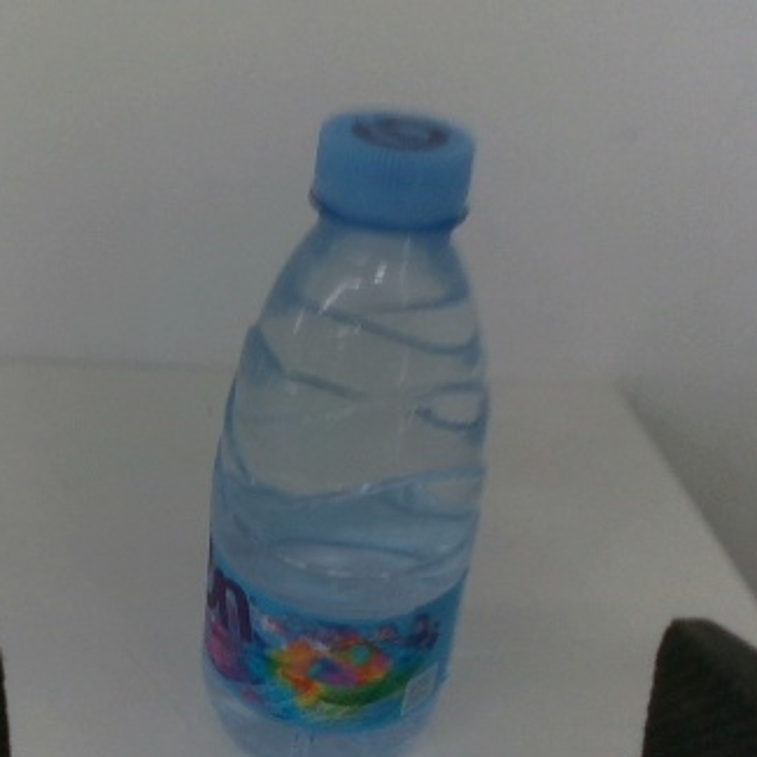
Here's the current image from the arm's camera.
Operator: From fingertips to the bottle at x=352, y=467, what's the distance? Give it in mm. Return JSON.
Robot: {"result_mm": 113}
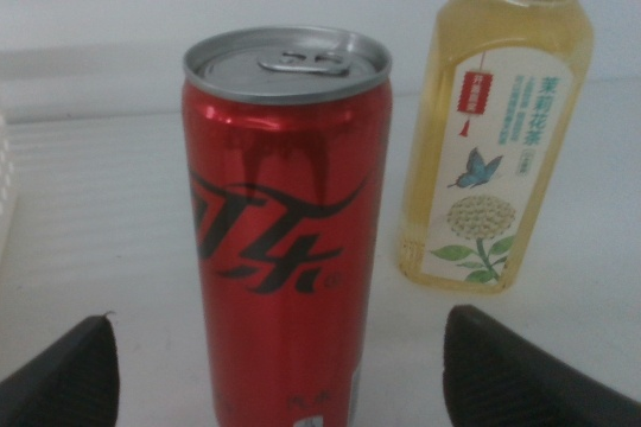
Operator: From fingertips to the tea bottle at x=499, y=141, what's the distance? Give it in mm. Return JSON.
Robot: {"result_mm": 151}
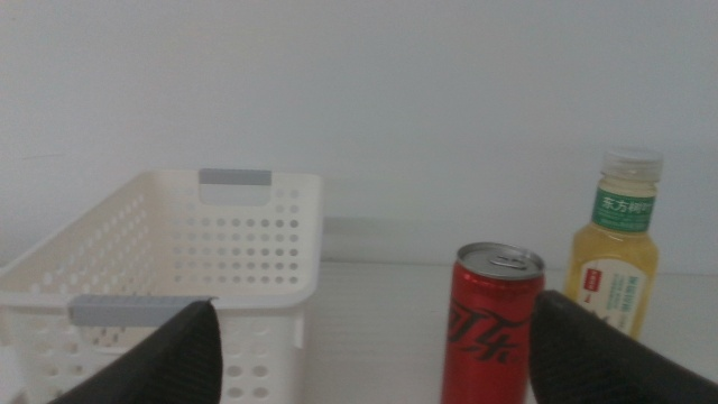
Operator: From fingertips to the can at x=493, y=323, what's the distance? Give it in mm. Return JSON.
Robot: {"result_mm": 203}
